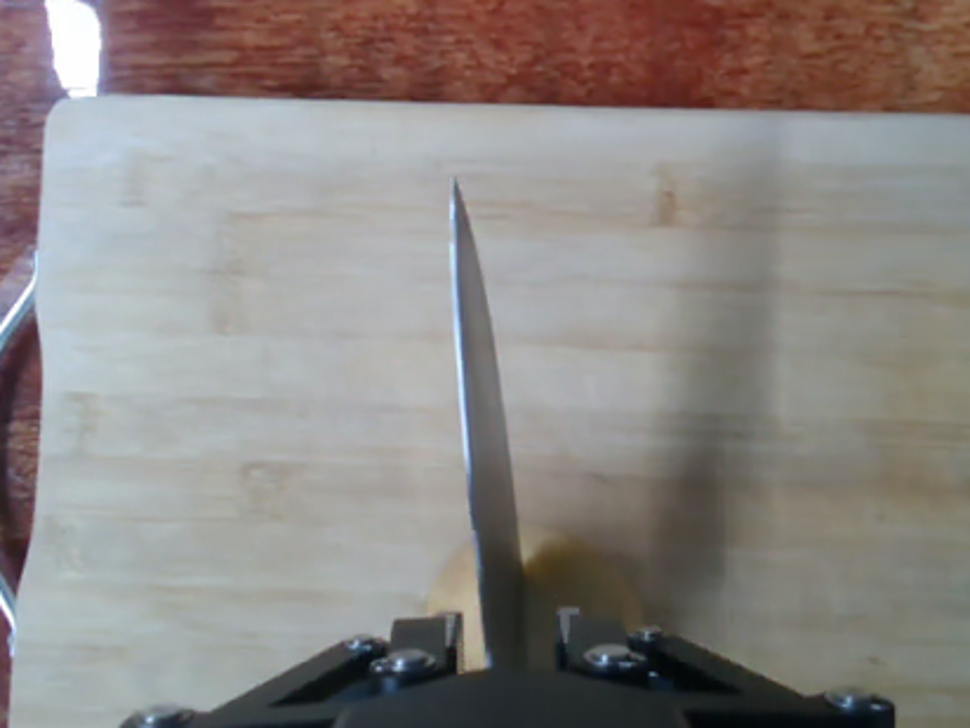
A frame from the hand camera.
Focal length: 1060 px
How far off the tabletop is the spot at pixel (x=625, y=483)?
1.7 cm

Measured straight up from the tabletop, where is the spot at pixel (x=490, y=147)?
1.7 cm

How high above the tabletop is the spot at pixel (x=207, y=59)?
0.0 cm

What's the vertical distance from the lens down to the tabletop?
35.5 cm

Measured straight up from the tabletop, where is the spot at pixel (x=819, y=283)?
1.8 cm

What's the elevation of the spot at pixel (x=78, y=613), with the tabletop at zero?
1.6 cm

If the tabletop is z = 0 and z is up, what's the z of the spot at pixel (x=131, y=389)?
1.7 cm

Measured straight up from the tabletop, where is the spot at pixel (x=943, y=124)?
1.8 cm

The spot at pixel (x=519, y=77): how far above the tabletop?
0.0 cm

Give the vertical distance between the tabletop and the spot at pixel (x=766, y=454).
1.7 cm

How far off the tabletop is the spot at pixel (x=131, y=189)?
1.8 cm

